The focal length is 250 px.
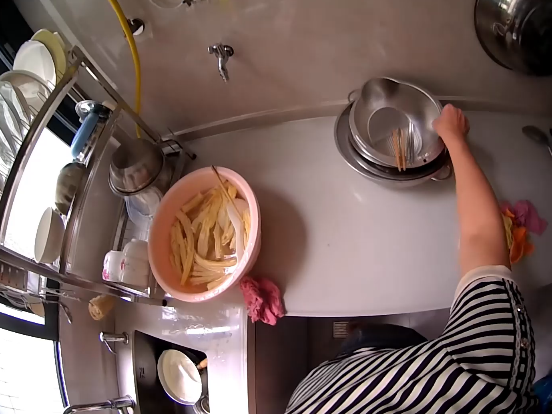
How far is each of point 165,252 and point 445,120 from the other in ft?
2.465

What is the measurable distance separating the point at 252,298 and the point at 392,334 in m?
0.326

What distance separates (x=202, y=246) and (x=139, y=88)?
488mm

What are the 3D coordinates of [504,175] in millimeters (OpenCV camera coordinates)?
(684, -99, 502)

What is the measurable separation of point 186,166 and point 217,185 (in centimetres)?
27.3

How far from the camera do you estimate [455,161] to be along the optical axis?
0.354m

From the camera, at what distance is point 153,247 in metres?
0.602

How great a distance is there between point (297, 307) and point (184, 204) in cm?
42.5

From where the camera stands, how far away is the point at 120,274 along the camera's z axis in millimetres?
613

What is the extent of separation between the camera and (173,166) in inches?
30.30

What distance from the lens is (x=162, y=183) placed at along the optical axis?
0.744 metres

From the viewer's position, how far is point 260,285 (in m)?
0.575

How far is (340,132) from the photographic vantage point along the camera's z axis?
58.9cm

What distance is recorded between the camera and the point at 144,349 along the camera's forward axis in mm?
725

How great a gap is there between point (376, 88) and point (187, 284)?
2.261 ft

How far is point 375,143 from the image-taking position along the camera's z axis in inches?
24.60

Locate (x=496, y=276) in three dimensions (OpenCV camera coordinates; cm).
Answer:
(24.4, 8.0, 18.6)

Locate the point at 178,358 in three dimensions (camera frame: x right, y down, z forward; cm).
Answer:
(-38.3, 55.4, 74.3)

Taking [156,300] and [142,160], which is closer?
[156,300]
